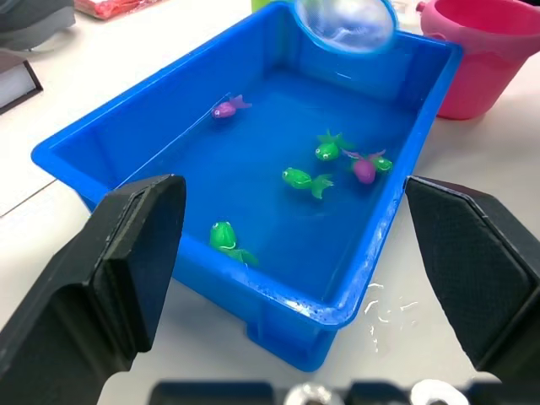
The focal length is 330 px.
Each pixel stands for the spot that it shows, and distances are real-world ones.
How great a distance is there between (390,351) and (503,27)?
0.362m

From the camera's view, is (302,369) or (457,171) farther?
(457,171)

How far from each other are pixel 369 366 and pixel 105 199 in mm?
179

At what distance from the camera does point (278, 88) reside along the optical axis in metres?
0.354

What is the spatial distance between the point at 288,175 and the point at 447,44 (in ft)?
0.620

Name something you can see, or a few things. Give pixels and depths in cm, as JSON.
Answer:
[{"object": "tiny plastic toy fish", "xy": [305, 179], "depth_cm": 25.0}]

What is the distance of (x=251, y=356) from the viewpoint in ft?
0.624

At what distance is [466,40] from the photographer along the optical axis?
0.284 meters

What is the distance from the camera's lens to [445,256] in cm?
7.8

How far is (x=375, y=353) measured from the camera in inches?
7.65

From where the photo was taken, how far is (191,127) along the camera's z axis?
28.6 cm

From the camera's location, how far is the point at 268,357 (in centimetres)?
19.0

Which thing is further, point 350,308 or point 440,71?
point 440,71

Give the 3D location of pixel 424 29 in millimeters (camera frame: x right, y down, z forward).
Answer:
(148, -163, 310)

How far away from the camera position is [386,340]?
0.199 meters

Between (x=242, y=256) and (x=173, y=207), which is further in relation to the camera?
(x=242, y=256)

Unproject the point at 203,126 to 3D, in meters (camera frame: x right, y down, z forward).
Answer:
(-0.059, -0.067, 0.296)

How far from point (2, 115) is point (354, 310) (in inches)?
15.61
